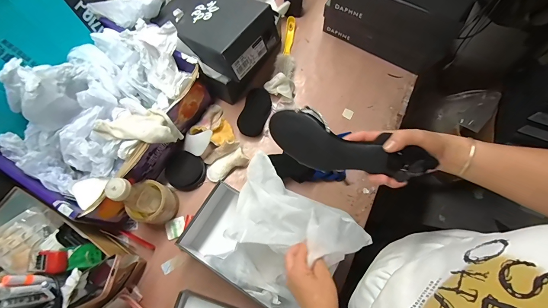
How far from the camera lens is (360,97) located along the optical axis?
2.367 ft

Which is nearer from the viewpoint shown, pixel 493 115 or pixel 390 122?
pixel 390 122

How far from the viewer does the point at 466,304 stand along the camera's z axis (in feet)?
0.777

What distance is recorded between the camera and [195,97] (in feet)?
2.195

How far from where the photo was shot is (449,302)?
10.01 inches

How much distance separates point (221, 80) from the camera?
0.673m

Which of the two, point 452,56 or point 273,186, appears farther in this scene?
point 452,56

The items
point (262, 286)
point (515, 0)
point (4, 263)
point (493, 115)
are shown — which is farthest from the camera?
point (493, 115)

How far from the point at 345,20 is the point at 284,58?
182mm

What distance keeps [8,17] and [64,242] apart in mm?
448

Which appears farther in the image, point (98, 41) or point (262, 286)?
point (98, 41)

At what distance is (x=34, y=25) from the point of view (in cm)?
54.3

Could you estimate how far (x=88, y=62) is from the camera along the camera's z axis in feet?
2.005

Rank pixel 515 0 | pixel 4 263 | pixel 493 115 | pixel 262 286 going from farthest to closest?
pixel 493 115 > pixel 515 0 > pixel 4 263 > pixel 262 286

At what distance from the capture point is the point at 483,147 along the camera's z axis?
377 millimetres

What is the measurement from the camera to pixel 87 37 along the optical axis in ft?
2.078

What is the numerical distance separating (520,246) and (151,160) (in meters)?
0.620

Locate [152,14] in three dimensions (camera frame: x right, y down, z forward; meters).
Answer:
(-0.286, -0.328, 0.645)

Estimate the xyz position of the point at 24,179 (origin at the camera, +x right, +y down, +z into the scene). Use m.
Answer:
(-0.496, 0.052, 0.543)

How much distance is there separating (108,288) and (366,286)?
0.420 metres

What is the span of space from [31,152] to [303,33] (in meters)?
0.748

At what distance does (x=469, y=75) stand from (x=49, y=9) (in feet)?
4.303

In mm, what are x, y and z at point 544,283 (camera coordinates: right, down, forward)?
(200, 96, 204)
